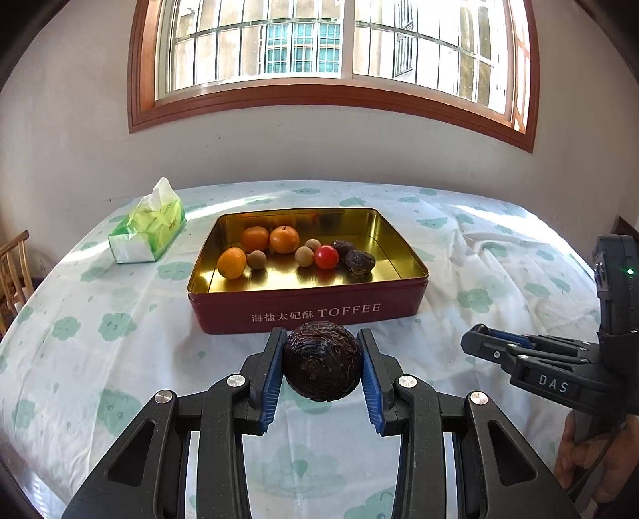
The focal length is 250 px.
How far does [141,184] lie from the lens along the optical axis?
0.695 m

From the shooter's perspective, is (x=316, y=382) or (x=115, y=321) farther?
(x=115, y=321)

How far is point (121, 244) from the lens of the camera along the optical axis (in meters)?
0.289

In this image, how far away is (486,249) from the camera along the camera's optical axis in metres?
0.374

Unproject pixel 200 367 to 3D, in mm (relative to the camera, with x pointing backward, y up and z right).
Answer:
(-188, -86, -107)

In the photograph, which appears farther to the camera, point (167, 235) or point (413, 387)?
point (167, 235)

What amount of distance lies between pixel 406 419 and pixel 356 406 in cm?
12.0

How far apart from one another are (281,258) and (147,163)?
74.9cm

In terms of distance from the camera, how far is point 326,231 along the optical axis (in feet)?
1.224

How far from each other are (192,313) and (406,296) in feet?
0.735

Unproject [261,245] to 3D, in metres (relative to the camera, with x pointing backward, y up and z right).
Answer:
(-0.327, 0.034, -0.081)

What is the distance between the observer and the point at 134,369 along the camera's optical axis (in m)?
0.171

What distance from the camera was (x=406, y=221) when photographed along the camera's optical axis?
1.484 feet

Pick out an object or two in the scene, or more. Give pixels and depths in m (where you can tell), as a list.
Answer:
- barred window (319,43)
- toffee tin (303,311): 0.217 m
- wrinkled dark fruit (321,367): 0.096 m

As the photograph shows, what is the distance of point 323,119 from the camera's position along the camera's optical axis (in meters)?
0.631

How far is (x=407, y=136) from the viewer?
2.151 feet

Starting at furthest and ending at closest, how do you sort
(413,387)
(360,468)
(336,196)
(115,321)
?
(336,196)
(115,321)
(360,468)
(413,387)

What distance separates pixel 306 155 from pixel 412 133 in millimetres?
343
